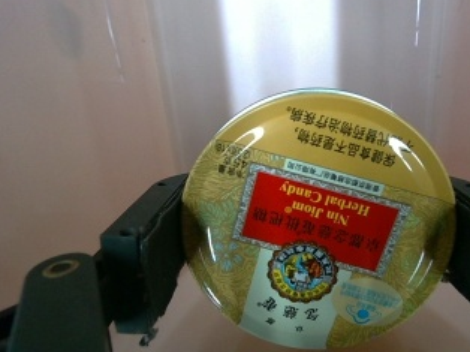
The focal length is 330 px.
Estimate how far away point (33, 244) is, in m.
0.198
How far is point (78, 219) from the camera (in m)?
0.191
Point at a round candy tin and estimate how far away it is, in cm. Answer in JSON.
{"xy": [319, 223], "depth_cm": 7.0}
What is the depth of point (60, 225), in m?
0.193
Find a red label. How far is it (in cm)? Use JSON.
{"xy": [298, 211], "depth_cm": 7.0}
